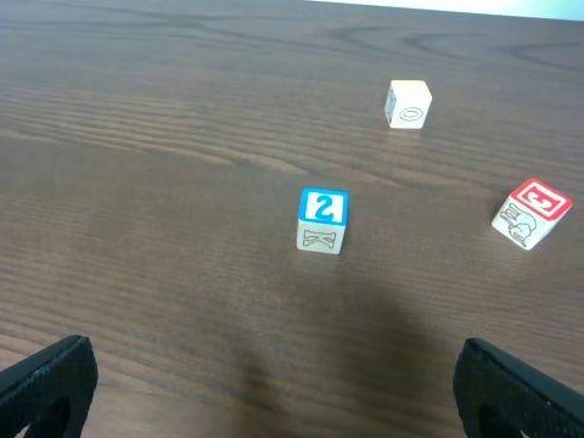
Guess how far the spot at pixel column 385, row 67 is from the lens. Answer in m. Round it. roughly 0.43 metres
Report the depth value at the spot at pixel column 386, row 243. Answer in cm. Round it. roughly 27 centimetres
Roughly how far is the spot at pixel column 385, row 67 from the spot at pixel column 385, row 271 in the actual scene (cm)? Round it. roughly 26 centimetres
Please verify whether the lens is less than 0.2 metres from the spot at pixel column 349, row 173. no
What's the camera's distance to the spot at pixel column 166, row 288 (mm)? roughly 243 millimetres
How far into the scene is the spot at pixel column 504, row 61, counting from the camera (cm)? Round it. roughly 44 centimetres
